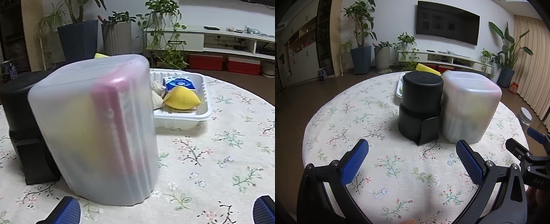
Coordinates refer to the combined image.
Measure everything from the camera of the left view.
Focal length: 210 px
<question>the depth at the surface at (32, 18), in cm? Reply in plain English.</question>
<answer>The camera sees the surface at (32, 18) at a depth of 209.6 cm.</answer>
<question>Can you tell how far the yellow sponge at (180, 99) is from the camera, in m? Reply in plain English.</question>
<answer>The yellow sponge at (180, 99) lies at roughly 0.337 m from the camera.</answer>
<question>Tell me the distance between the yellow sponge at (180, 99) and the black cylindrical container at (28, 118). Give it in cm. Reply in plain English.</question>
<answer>A straight line from the yellow sponge at (180, 99) to the black cylindrical container at (28, 118) would be 23.1 cm long.</answer>
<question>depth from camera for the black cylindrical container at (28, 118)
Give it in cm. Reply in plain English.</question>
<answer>The depth of the black cylindrical container at (28, 118) is 20.2 cm.</answer>
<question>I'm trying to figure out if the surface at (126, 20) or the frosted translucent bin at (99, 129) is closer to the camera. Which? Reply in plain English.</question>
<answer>For the surface at (126, 20) versus the frosted translucent bin at (99, 129), closer to the camera is the frosted translucent bin at (99, 129).</answer>
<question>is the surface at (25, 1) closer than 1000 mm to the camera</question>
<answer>Nope.</answer>
